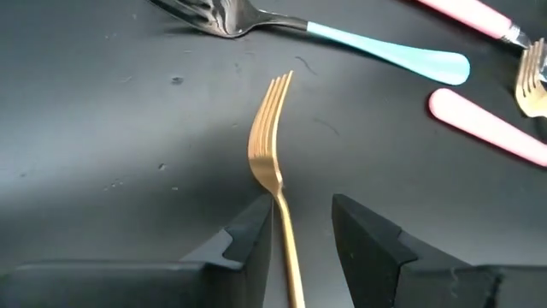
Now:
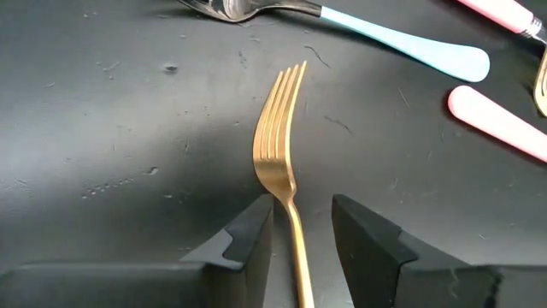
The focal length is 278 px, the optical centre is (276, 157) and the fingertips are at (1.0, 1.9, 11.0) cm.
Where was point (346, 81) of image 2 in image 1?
[333, 87]
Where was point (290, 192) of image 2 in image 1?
[277, 184]
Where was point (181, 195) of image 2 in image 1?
[186, 189]
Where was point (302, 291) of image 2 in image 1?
[293, 289]
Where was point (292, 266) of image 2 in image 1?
[284, 263]
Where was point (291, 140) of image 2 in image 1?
[278, 139]
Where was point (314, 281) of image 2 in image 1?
[303, 278]
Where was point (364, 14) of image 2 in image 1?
[349, 27]
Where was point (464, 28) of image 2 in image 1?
[445, 36]
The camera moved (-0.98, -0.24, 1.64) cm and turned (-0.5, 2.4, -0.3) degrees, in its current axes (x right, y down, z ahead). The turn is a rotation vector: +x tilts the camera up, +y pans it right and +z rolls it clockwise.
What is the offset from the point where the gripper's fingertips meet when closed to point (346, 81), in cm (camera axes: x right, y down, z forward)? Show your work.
Same point in image 1: (333, 87)
Lens distortion: small
Corrected for the turn = (333, 87) rotated by (0.5, -2.4, 0.3) degrees = (321, 85)
Parallax in x = 321 − 346 = -25 px
Pixels from centre = 321 − 276 = 45 px
Depth = (focal length × move right − pixels from centre × move ahead) / parallax = (278 × (-0.98) − 45 × 1.64) / (-25) = (-272.44 − 73.8) / (-25) = -346.24 / (-25) = 13.8 cm
Right of the camera = (x − centre x) × depth / focal length = (346 − 276) × 13.8 / 278 = 3.5 cm
Down from the camera = (y − centre y) × depth / focal length = (81 − 157) × 13.8 / 278 = -3.8 cm
Offset = (right, down, depth) − fingertips = (3.5, -3.8, 13.8) − (1.0, 1.9, 11.0) = (2.5, -5.7, 2.8) cm
Between the fingers? no
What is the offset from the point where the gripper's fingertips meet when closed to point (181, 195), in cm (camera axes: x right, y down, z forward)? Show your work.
Same point in image 1: (186, 189)
Lens distortion: small
Corrected for the turn = (186, 189) rotated by (0.5, -2.4, 0.3) degrees = (173, 186)
Parallax in y = 186 − 195 = -9 px, too small to triangulate
Estimated depth ≈ 12.2 cm
Right of the camera = (x − centre x) × depth / focal length = (181 − 276) × 12.2 / 278 = -4.2 cm
Down from the camera = (y − centre y) × depth / focal length = (195 − 157) × 12.2 / 278 = 1.7 cm
Offset = (right, down, depth) − fingertips = (-4.2, 1.7, 12.2) − (1.0, 1.9, 11.0) = (-5.2, -0.2, 1.2) cm
Between the fingers? no
